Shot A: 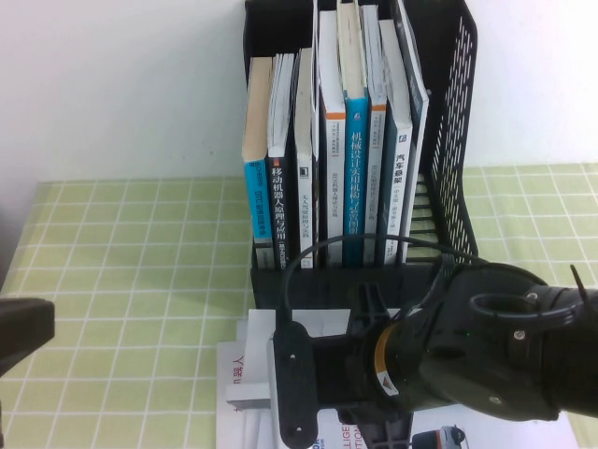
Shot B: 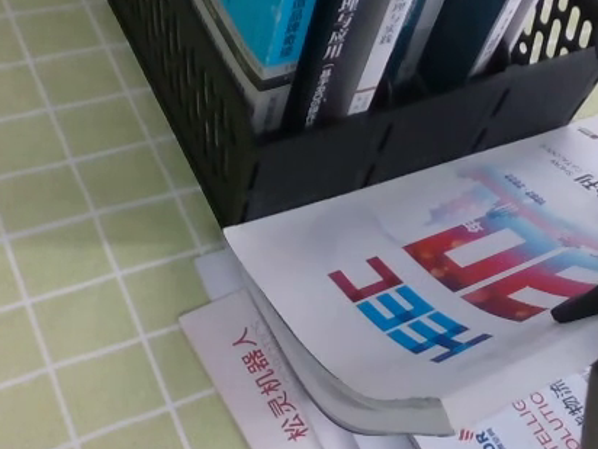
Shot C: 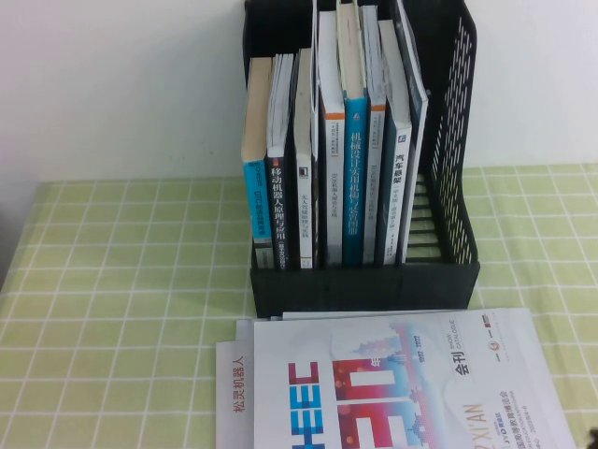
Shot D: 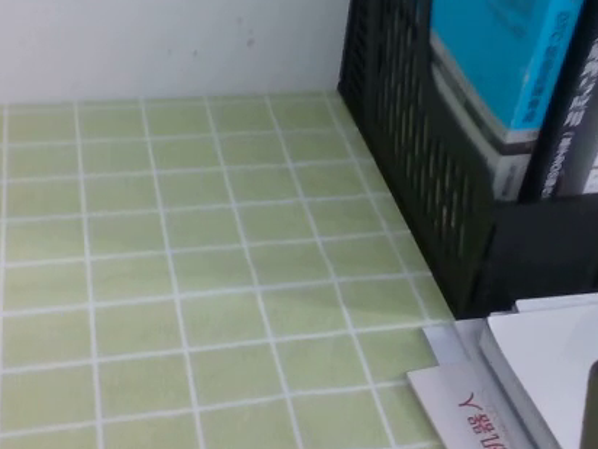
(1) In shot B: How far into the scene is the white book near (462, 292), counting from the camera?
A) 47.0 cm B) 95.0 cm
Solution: A) 47.0 cm
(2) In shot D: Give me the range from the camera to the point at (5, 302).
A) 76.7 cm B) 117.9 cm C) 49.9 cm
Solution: C) 49.9 cm
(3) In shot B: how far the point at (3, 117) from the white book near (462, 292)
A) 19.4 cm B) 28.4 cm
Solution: B) 28.4 cm
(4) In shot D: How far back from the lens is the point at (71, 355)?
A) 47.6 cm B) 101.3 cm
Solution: A) 47.6 cm
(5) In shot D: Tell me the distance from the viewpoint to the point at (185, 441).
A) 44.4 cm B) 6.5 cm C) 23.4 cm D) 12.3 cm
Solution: A) 44.4 cm
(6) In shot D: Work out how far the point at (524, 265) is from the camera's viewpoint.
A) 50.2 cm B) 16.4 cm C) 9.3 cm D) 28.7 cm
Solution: A) 50.2 cm
